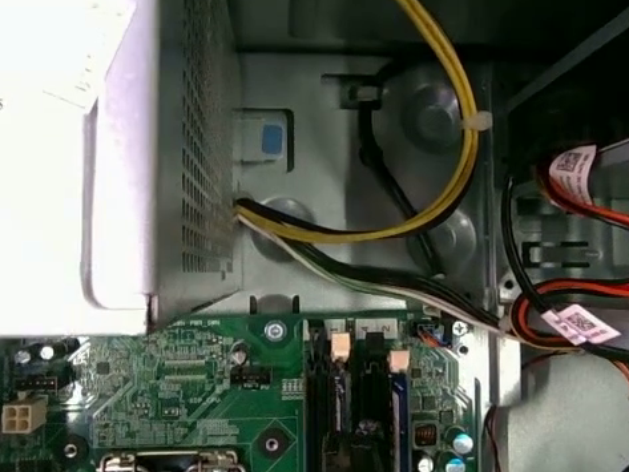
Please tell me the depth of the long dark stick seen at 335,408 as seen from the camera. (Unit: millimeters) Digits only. 197
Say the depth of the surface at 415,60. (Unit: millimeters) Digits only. 224
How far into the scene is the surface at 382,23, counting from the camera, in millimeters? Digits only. 194
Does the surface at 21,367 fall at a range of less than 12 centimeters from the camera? Nope.
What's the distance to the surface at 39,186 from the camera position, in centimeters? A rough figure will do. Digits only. 6
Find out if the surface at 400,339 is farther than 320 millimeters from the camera Nope.
